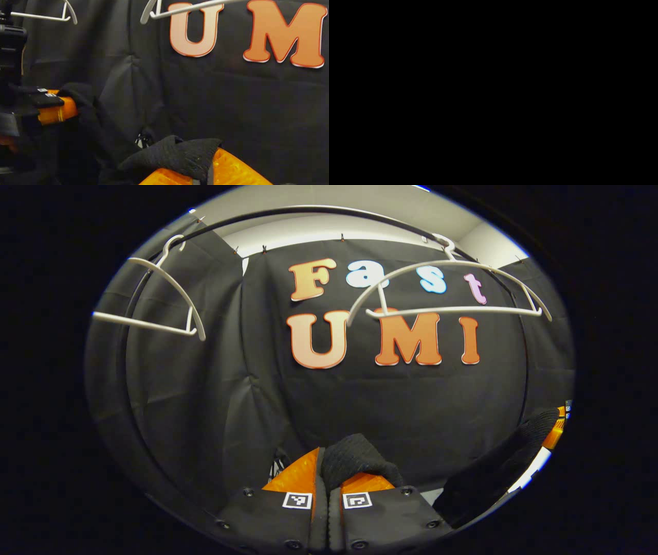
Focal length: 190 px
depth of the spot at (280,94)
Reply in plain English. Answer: From where the picture was taken, the spot at (280,94) is about 0.698 metres away.
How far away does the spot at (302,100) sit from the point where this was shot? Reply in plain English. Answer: In this image, the depth of the spot at (302,100) is roughly 0.639 metres.
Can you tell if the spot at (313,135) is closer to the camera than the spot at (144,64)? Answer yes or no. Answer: yes
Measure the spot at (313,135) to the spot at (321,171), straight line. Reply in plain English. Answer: The vector from the spot at (313,135) to the spot at (321,171) has a length of 0.280 metres.
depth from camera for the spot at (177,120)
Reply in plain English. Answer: Looking through the camera, the spot at (177,120) is about 1.077 metres away.
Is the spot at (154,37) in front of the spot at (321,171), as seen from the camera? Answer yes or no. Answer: no
